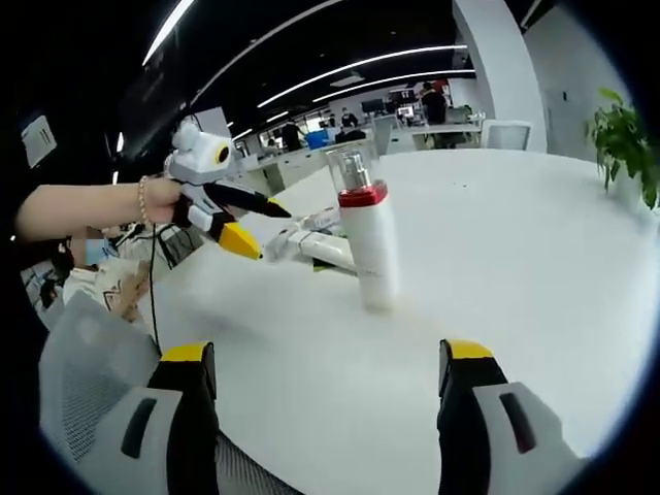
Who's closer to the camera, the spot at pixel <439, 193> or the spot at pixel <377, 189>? the spot at pixel <377, 189>
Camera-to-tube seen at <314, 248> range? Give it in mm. 341 mm
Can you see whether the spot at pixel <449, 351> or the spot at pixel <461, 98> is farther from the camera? the spot at pixel <461, 98>
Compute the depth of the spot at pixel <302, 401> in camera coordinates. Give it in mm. 157 mm
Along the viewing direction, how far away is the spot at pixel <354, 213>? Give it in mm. 178 mm
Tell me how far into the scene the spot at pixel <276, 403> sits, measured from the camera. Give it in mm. 159 mm
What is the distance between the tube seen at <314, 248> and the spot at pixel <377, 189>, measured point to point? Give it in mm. 187 mm
